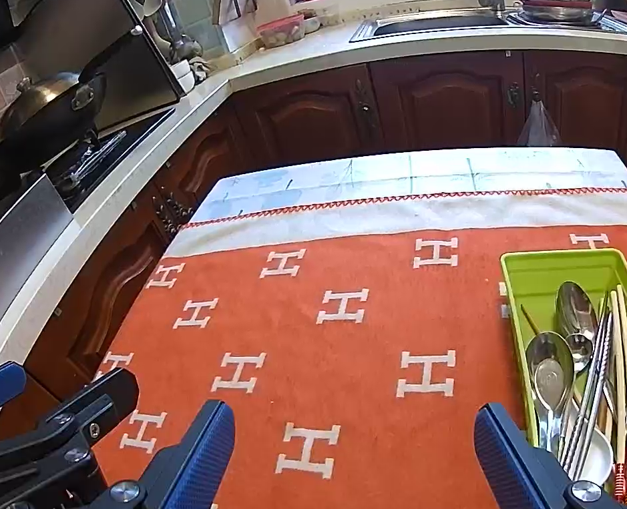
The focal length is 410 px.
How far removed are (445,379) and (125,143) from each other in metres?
0.784

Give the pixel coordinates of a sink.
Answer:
(437, 24)

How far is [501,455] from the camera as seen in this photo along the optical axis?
88 millimetres

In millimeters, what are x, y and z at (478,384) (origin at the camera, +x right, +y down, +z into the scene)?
(129, 100, 290)

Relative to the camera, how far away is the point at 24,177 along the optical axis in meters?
0.700

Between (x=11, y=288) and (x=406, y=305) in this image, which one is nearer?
(x=406, y=305)

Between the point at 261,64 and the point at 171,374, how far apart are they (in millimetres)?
868

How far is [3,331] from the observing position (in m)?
0.394

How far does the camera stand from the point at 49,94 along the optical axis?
61.7cm

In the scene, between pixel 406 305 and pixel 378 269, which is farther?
pixel 378 269

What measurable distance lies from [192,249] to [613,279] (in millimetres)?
512

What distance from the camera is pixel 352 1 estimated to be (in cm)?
124.4

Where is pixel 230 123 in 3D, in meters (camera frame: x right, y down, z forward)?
(-0.213, -0.336, 0.988)

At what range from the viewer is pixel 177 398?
365 millimetres

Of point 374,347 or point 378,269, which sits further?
point 378,269

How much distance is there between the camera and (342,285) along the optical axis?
16.40 inches

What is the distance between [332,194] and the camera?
22.33 inches

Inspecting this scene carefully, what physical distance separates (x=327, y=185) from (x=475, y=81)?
0.546 m
